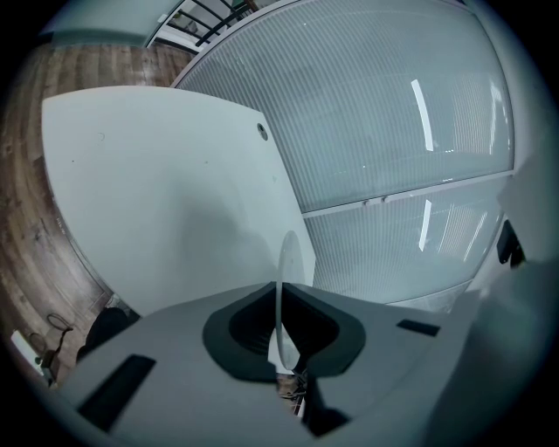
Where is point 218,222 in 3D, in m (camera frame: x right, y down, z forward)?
(-0.102, 0.001, 0.209)

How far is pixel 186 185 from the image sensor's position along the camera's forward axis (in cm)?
16.4

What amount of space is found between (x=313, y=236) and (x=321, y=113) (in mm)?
644

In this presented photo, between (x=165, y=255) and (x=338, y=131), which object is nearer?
(x=165, y=255)

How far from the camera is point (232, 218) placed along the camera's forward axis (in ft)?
0.784

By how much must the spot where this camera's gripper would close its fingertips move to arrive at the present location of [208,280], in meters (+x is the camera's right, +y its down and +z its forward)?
(-0.113, 0.034, 0.060)

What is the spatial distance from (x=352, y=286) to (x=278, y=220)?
96.3cm

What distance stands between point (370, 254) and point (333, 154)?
0.648 m

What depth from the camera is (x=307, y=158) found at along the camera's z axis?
22.77 inches

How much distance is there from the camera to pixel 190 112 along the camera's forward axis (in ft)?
0.554

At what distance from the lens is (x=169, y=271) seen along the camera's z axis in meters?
0.125

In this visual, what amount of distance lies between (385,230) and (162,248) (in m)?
0.891

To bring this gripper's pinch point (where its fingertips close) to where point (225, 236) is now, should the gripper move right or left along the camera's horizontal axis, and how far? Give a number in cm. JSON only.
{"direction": "left", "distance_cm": 10.2}

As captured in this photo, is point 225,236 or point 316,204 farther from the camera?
point 316,204

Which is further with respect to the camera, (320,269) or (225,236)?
(320,269)

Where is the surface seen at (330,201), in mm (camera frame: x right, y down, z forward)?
(263, -106, 659)

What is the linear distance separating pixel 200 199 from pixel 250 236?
5.02 inches

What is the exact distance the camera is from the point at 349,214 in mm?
653

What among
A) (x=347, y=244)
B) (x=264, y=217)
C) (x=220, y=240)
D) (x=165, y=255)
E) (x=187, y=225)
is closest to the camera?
(x=165, y=255)

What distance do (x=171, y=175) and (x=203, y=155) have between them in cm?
7.3

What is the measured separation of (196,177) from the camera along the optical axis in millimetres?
179

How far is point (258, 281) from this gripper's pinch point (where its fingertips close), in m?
0.187

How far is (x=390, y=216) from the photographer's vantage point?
58.3cm

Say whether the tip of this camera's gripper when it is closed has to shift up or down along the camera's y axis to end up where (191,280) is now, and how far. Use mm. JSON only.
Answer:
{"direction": "down", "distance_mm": 26}

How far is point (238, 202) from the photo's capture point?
25.9cm

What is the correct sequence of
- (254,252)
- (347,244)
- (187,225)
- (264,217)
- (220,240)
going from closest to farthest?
(187,225) < (220,240) < (254,252) < (264,217) < (347,244)

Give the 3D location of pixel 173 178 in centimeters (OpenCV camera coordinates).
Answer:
(-14.5, -5.9, 14.6)
